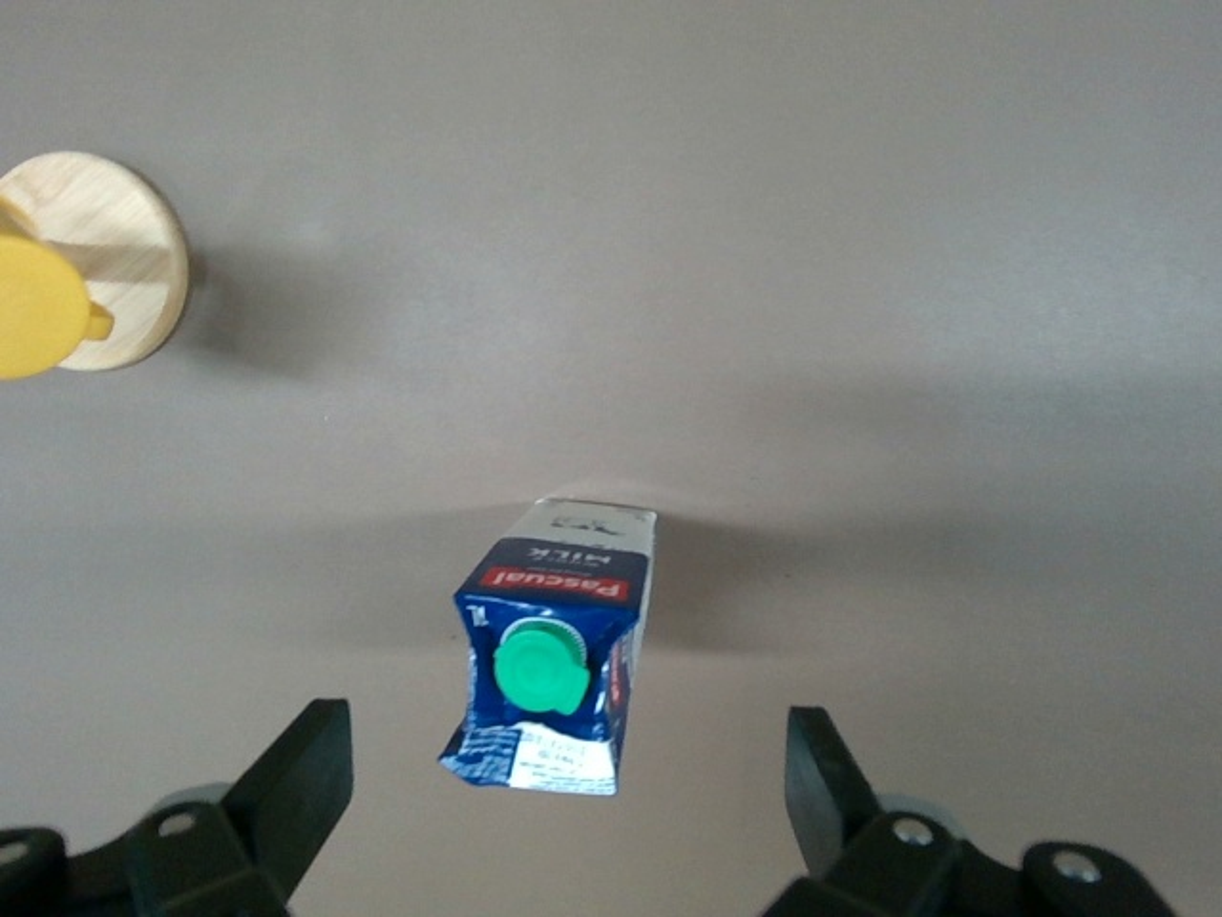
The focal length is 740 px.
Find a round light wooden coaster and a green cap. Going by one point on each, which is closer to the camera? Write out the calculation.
Round light wooden coaster: pixel (138, 270), depth ~ 44.8 cm
Green cap: pixel (550, 650), depth ~ 26.6 cm
Depths: 26.6 < 44.8
Closer: green cap
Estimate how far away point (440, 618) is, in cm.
47.9
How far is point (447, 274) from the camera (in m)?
0.45
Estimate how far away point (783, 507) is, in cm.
45.3
